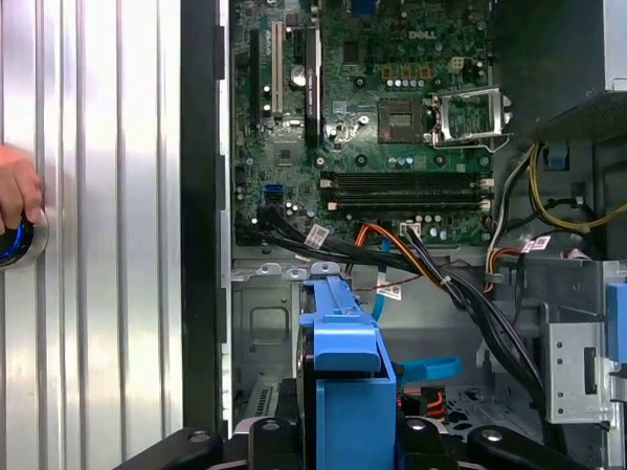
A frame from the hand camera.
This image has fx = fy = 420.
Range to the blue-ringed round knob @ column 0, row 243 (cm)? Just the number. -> 36.3
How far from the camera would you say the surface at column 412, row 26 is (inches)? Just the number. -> 15.8
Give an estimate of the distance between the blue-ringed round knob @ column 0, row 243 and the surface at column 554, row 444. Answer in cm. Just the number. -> 46.4
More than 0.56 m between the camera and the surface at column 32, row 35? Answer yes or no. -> No
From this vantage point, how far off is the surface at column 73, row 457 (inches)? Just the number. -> 15.8
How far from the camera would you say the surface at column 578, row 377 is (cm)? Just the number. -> 25.0
